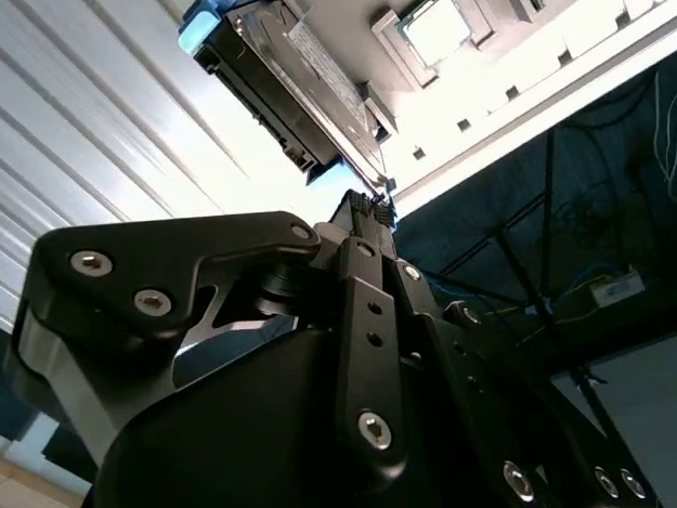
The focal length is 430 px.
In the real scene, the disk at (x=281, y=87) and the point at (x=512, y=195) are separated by 116.2 cm, point to point.
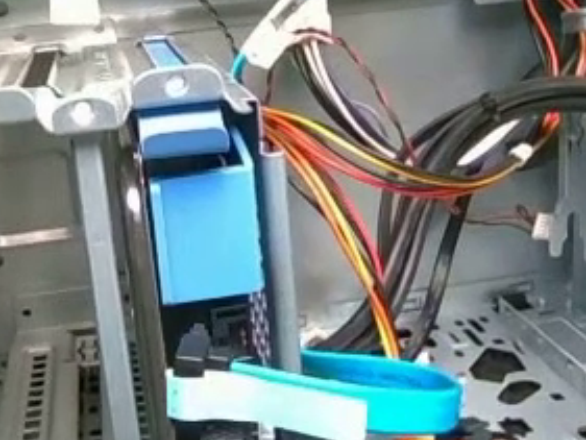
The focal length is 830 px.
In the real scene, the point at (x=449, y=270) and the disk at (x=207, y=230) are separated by 20.1 cm, point to point.
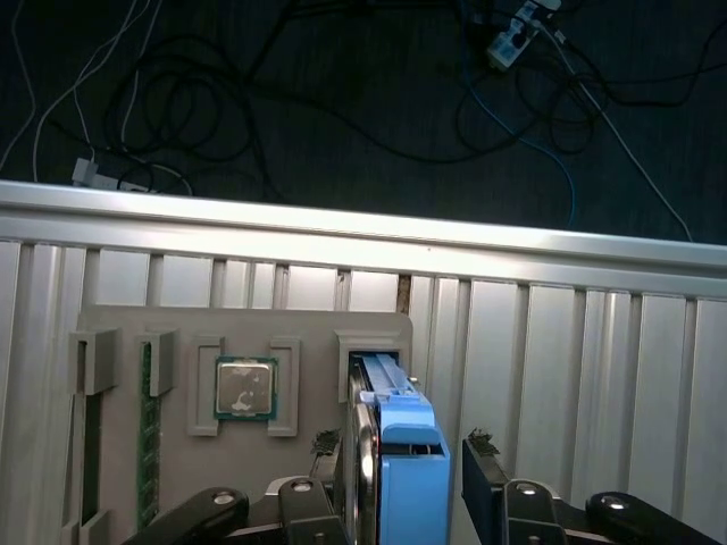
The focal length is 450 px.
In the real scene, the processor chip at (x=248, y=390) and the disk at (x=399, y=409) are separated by 15.1 cm, point to point.
